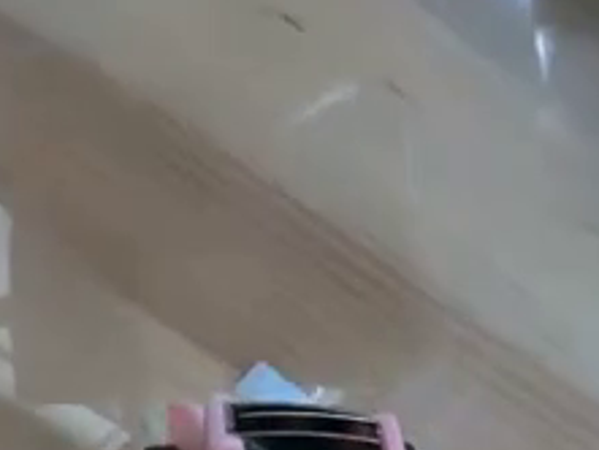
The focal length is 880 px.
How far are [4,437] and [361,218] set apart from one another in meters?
0.079

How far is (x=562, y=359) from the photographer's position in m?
0.180

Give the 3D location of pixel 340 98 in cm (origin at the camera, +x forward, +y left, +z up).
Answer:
(16.6, -0.7, 2.2)

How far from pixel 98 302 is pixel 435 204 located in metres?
0.065

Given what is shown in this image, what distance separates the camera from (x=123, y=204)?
0.159 m

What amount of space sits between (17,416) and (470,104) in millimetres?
102

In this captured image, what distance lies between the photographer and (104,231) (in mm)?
159

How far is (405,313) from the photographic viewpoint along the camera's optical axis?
17.2 cm

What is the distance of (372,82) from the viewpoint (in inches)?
6.57

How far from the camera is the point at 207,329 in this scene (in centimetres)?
16.5

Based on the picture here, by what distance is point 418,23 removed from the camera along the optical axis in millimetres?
168

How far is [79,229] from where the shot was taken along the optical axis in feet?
0.519

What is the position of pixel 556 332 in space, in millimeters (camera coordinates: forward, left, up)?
(179, -50, -22)

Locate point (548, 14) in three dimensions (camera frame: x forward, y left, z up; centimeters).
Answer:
(17.2, -4.4, 3.7)

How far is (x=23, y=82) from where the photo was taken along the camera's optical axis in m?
0.154

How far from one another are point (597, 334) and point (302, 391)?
60 mm

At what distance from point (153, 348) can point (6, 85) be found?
0.177ft

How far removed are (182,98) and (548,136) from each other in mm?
69
